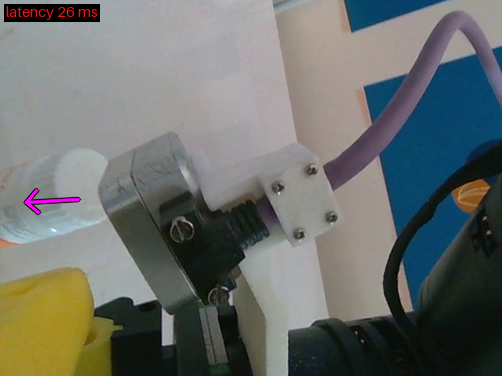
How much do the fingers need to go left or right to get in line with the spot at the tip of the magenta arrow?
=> left 5.3 inches
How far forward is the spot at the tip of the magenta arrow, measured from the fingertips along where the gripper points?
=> ~3.9 inches
